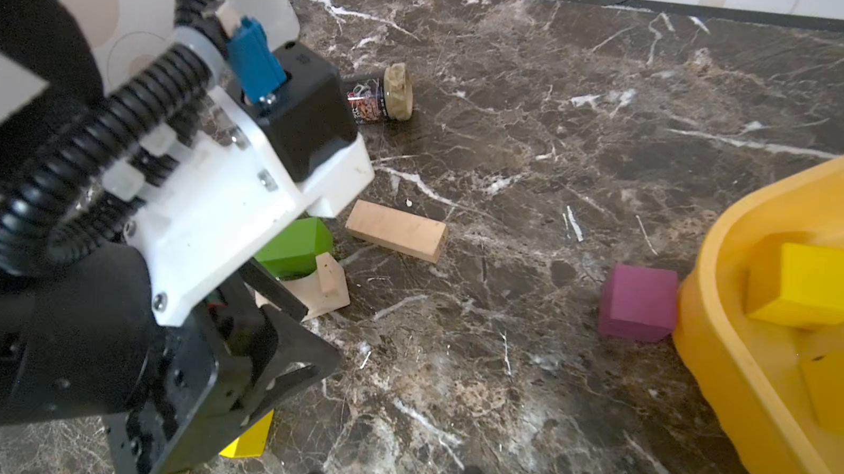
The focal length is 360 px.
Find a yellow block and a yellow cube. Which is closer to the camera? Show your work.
Yellow block: pixel (806, 283), depth ≈ 16.7 cm
Yellow cube: pixel (250, 449), depth ≈ 23.5 cm
Compare the depths: 16.7 < 23.5
Closer: yellow block
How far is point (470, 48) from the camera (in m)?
0.32
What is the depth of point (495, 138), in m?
0.28
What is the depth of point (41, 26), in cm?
6.2
